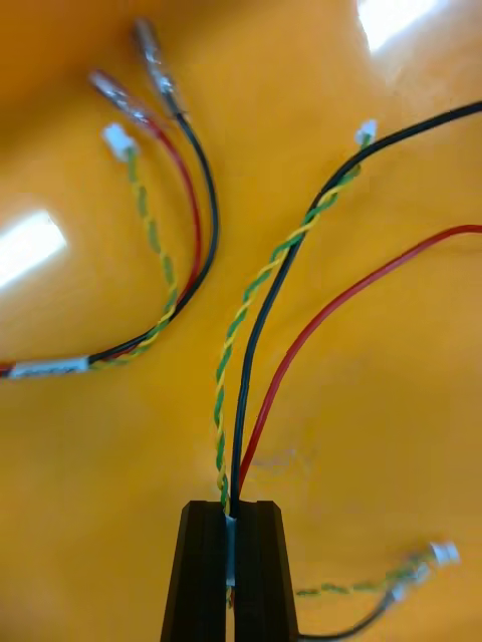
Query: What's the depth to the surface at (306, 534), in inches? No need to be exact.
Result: It's roughly 5 inches from the lens.
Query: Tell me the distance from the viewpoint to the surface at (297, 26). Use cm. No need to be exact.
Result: Roughly 10 centimeters from the viewpoint.
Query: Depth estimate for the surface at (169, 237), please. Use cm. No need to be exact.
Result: 11 centimeters or so.
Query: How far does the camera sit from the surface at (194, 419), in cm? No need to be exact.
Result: Looks like 13 centimeters.
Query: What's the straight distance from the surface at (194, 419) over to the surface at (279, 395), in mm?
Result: Estimated: 28 millimeters.
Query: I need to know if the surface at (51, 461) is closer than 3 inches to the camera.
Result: No
